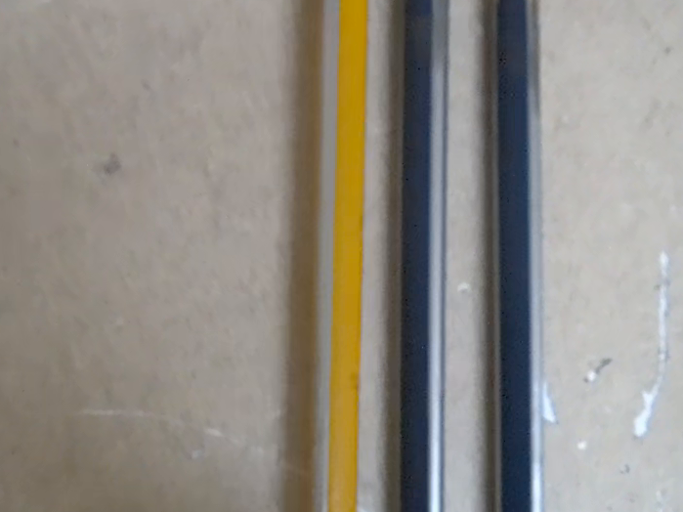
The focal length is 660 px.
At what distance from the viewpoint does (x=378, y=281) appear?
0.330 feet

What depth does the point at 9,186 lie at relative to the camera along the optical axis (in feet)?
0.28

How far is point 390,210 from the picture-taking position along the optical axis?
0.10 meters

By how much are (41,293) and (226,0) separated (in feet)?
0.15

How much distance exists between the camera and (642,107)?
0.389 ft

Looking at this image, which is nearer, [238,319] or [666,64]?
[238,319]

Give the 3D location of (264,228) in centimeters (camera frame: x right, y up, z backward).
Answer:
(-1.1, 0.3, -9.6)

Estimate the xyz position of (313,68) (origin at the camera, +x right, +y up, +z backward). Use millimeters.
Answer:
(-4, 25, -100)

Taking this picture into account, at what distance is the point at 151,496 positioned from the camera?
8.9 cm

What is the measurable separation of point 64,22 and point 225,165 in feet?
0.09

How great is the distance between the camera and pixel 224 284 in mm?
94

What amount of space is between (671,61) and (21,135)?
107 mm

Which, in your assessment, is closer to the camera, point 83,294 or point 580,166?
point 83,294

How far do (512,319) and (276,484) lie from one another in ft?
0.14

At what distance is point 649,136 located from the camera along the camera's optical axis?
119mm

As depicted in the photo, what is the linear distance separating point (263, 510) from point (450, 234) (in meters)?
0.05

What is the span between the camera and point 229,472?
0.09 metres

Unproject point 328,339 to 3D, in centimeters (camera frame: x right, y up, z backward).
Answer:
(-0.2, -1.2, -9.7)

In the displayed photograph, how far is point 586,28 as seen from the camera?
0.12 m

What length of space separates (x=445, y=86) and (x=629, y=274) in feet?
0.15
